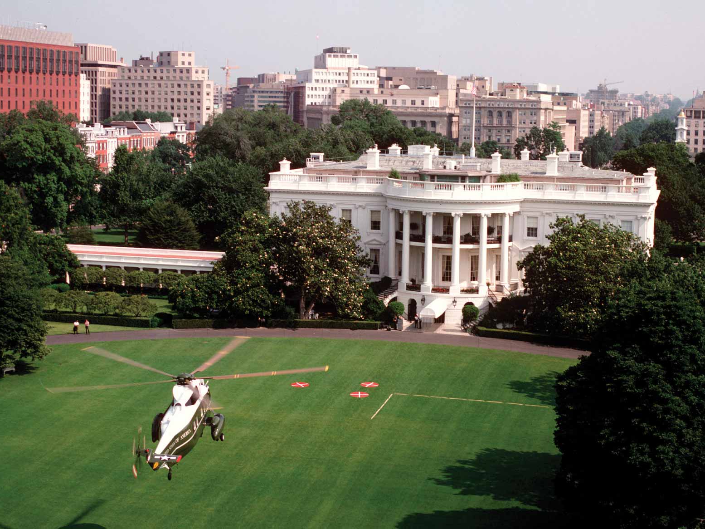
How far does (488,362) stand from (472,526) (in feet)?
90.7

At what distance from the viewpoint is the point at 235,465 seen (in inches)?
2127

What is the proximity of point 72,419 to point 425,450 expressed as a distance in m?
19.6

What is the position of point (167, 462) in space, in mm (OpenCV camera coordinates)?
(-6546, 6988, 39287)

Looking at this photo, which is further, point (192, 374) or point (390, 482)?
point (390, 482)

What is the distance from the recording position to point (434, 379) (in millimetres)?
69535

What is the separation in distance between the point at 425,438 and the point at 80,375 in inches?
926

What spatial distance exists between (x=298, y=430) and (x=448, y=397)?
1077 centimetres

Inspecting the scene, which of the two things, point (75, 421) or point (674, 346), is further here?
point (75, 421)

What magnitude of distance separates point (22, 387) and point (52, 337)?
13108 millimetres

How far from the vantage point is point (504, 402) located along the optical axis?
65.0 metres

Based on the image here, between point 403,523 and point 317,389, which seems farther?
point 317,389

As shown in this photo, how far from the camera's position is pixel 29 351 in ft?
228

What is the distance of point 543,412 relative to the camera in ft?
207

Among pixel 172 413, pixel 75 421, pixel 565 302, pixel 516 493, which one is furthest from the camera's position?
pixel 565 302

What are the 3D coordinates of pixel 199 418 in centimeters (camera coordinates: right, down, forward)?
(-579, 584, 4210)

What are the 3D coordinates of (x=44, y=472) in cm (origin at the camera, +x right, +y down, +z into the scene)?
(-1473, 991, 5308)

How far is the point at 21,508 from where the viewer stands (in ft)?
160

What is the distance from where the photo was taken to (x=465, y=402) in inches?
2553

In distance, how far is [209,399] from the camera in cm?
4331

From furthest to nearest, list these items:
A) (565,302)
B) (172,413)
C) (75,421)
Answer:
(565,302) > (75,421) > (172,413)

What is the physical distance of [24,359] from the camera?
72995 millimetres

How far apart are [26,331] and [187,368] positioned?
10.2 meters
